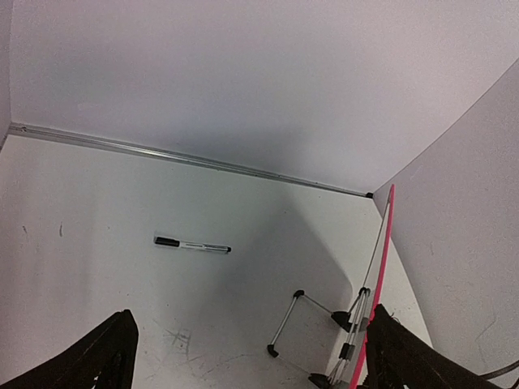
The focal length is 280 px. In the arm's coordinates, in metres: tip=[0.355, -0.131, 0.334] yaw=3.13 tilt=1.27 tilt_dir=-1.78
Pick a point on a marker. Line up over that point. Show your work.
Marker: at (160, 241)
Going straight down, the gripper lands at: (125, 370)
Gap right in the picture ≈ 0.013 m
Gap up in the picture ≈ 0.222 m
Picture right, in the arm's axes = (cos(yaw), sin(yaw)) = (cos(3.13), sin(3.13)) = (-1.000, 0.012)
Picture up, in the arm's axes = (-sin(yaw), cos(yaw)) = (-0.012, -1.000)
Move = gap right × picture right + gap up × picture up = 0.013 × (-1.000, 0.012) + 0.222 × (-0.012, -1.000) = (-0.016, -0.222) m
Goal = tip + move = (0.355, -0.131) + (-0.016, -0.222) = (0.339, -0.353) m
Length of the move = √((-0.016)² + (-0.222)²) = 0.223 m
Lined up to begin with (within 0.02 m)? 0.223 ≥ 0.02, so no
